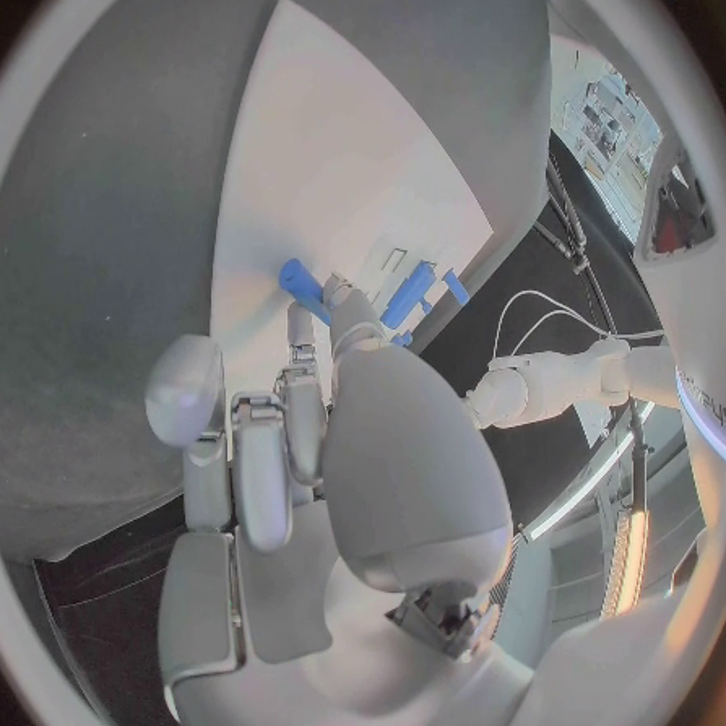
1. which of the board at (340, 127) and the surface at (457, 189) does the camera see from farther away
The surface at (457, 189)
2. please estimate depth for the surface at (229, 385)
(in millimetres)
153 mm
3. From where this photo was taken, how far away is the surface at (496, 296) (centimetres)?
68.9 cm
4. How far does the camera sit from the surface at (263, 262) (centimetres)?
9.8 cm
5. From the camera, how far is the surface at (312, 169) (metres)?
0.078 m
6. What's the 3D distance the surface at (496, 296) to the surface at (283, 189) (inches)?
31.8 in
